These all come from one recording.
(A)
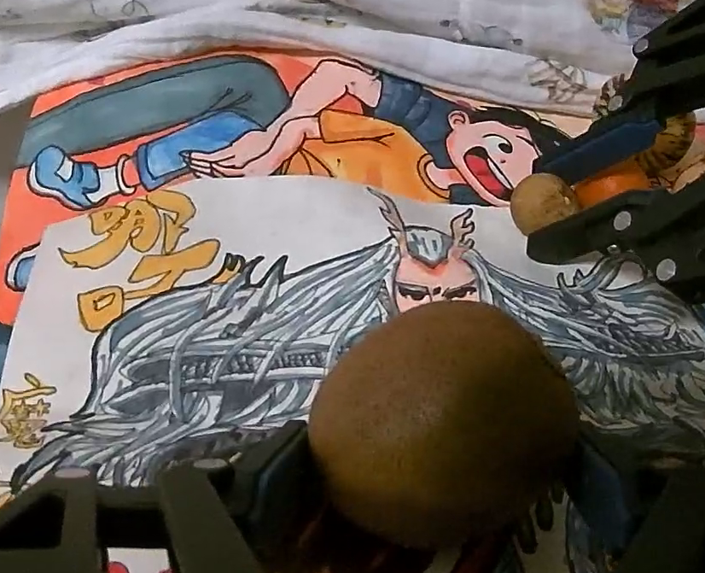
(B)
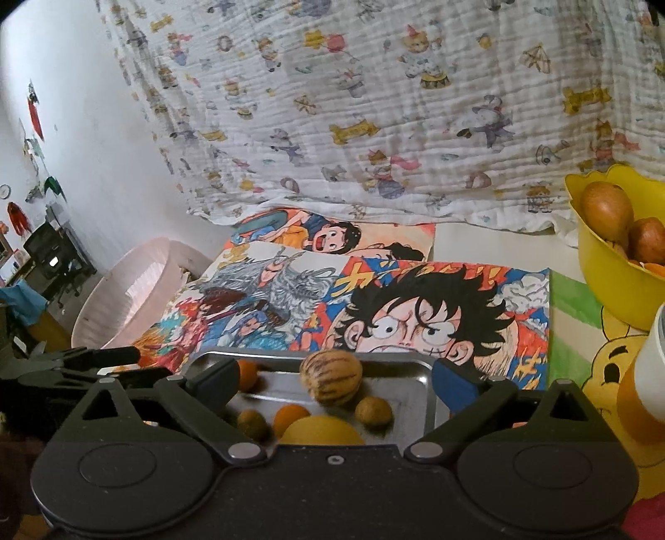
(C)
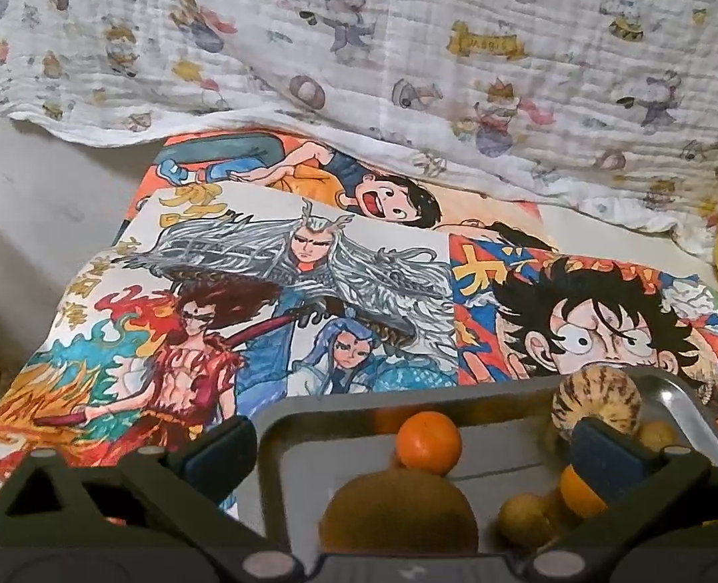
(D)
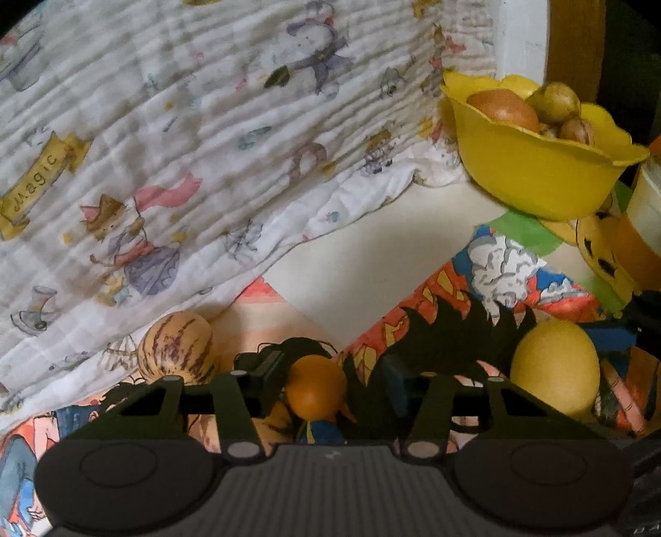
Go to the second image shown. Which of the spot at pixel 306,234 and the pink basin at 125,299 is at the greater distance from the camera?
pink basin at 125,299
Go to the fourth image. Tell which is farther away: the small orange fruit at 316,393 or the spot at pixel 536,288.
spot at pixel 536,288
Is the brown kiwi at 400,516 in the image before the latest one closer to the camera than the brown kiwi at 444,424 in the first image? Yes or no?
no
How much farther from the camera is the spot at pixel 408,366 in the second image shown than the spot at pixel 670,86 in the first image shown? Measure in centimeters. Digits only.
7
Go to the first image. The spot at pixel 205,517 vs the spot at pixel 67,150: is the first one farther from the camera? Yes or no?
no
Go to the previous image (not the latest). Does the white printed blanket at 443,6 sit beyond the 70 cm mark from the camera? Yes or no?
no
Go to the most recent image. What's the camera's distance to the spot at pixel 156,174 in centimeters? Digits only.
14
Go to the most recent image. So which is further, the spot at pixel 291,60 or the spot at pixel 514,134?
spot at pixel 514,134
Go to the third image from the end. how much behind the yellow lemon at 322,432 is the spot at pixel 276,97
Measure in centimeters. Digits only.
20
